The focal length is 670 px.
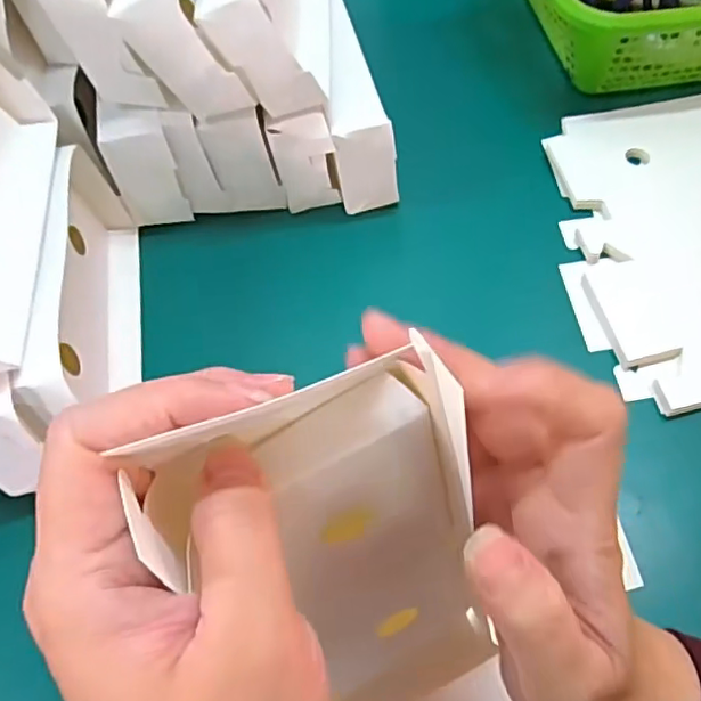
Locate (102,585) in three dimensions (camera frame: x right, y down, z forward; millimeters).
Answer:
(-55, 54, 159)

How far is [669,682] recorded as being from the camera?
22.0 centimetres

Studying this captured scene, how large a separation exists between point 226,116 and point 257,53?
0.055 metres

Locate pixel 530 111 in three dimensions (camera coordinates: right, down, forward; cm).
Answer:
(18.2, -23.8, 65.8)

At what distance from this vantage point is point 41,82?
0.483 m

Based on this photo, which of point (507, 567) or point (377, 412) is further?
point (377, 412)

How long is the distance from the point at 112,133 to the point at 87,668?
38.1cm

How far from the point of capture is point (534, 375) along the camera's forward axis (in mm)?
170

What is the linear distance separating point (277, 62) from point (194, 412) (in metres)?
0.313

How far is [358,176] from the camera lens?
1.584 ft

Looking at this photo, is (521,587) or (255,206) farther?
(255,206)

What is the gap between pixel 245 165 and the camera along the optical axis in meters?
0.485

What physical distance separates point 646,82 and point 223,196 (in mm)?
369

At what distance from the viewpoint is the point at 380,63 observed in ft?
2.503

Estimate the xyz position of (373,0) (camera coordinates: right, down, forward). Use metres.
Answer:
(0.030, -0.392, 0.770)

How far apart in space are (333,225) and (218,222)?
0.282 feet

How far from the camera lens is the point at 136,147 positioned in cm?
46.3

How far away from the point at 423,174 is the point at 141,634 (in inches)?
25.07

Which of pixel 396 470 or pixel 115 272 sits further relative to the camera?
pixel 115 272

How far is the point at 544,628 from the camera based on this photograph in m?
0.167

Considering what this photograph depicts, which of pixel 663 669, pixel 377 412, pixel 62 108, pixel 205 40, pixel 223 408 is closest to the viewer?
pixel 223 408

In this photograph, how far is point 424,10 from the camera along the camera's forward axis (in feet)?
2.425

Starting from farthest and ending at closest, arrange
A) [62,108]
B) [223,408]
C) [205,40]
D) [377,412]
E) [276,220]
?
[276,220] > [62,108] > [205,40] > [377,412] > [223,408]
